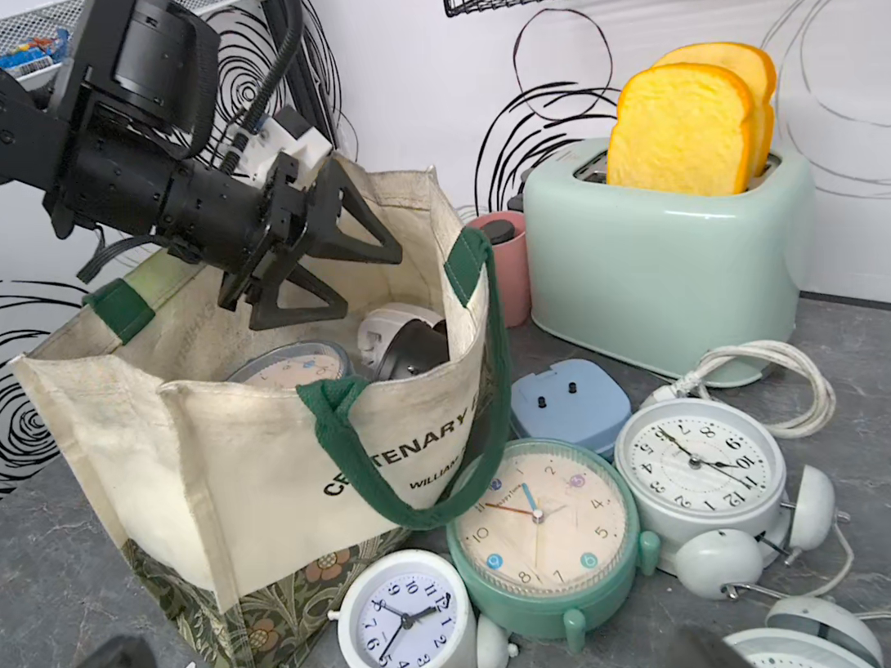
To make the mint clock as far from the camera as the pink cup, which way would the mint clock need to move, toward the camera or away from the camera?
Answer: away from the camera
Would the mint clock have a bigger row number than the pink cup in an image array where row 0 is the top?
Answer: yes
